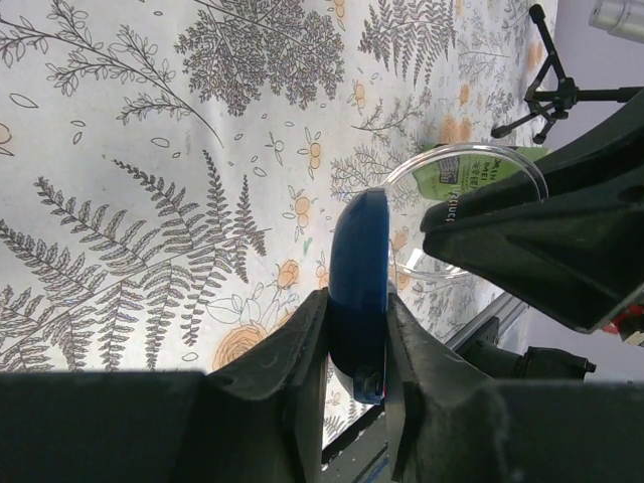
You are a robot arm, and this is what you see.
lens-to-jar seen at 357,252 distance ... 5.2 in
point 229,93 range from camera ... 8.8 in
camera-to-point 558,374 distance ... 18.3 in
point 300,87 depth estimate ... 10.2 in
viewer distance to point 273,362 ... 3.6 in
3D dist point 558,374 to the jar seen at 357,252 ... 17.5 in
